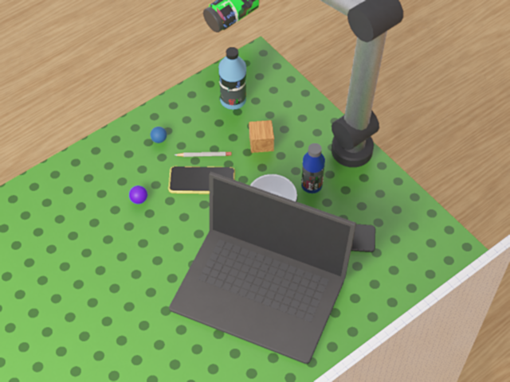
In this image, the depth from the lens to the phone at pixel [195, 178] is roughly 2.26 meters.
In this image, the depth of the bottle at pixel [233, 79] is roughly 2.30 meters.
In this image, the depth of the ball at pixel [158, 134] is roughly 2.30 meters.
